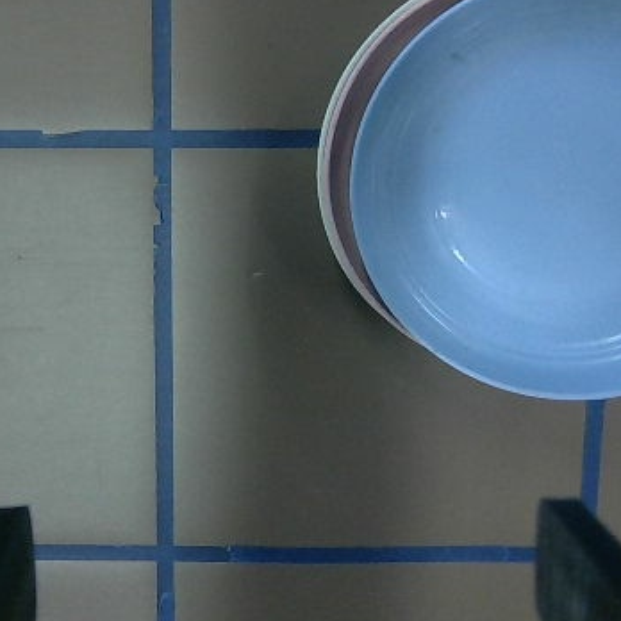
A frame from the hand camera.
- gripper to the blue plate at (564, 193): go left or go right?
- right
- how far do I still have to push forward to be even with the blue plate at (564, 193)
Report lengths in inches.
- 10.0 in
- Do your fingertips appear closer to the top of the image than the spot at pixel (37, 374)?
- no
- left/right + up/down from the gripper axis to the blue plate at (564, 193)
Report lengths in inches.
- 6.3 in right / 1.8 in up
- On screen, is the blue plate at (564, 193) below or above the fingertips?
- above
